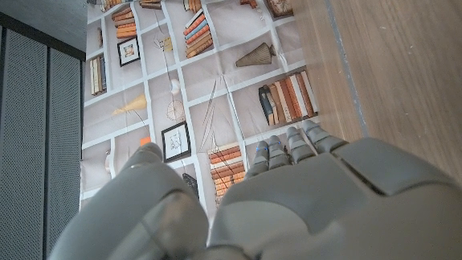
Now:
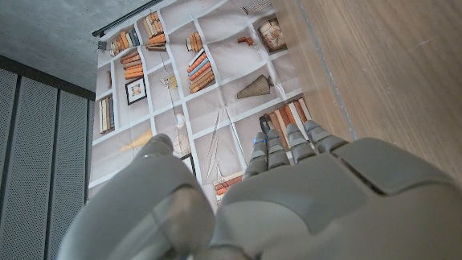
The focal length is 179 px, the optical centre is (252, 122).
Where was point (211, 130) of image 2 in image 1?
[207, 99]
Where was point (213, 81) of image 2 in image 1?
[211, 46]
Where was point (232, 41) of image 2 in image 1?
[234, 2]
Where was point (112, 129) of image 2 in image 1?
[104, 91]
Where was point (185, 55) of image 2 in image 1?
[182, 15]
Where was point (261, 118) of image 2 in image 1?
[260, 89]
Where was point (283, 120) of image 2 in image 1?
[283, 93]
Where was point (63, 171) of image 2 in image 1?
[57, 132]
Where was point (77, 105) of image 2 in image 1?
[69, 65]
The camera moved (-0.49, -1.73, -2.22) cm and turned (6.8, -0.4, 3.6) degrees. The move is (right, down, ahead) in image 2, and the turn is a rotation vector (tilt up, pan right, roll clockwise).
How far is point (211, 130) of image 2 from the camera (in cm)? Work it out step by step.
In image 1: (207, 99)
Lens distortion: small
Corrected for the turn = (207, 99) rotated by (-6.8, 0.4, -3.6) degrees = (208, 123)
Disparity in y = 123 - 130 = -7 px, too small to triangulate
Depth by eye: about 63.0 cm
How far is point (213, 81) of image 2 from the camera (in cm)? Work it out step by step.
In image 1: (211, 46)
Lens distortion: small, but non-square pixels can throw off triangulation
Depth by eye: about 69.2 cm
